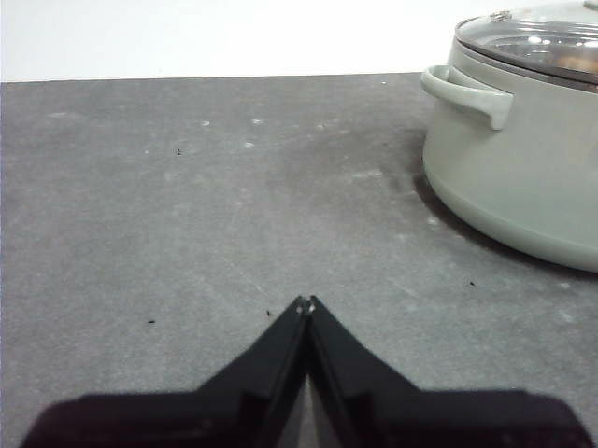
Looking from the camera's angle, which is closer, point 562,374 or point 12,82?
point 562,374

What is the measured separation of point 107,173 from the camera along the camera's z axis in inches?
16.45

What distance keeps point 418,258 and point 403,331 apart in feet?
0.252

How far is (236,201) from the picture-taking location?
382 mm

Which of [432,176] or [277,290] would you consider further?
[432,176]

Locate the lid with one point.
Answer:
(542, 42)

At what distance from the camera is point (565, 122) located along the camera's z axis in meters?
0.253

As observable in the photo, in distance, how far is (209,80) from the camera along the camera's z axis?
67.6cm

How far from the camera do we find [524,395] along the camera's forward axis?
5.7cm

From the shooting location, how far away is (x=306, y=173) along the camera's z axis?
0.430 meters

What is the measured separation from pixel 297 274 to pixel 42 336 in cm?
16.2

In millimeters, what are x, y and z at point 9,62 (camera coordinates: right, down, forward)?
(-442, -243, 632)

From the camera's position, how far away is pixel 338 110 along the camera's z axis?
0.581 m

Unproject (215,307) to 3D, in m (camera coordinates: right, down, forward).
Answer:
(-0.059, 0.054, 0.276)

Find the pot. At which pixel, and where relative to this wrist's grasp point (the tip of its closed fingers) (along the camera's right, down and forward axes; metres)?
[523, 177], offset (0.144, -0.058, 0.150)

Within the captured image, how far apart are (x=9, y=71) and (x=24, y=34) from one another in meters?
0.064

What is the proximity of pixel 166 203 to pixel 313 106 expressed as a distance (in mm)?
291

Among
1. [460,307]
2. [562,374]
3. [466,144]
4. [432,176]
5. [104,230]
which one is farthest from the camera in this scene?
[432,176]

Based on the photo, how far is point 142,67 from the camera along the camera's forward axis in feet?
2.208
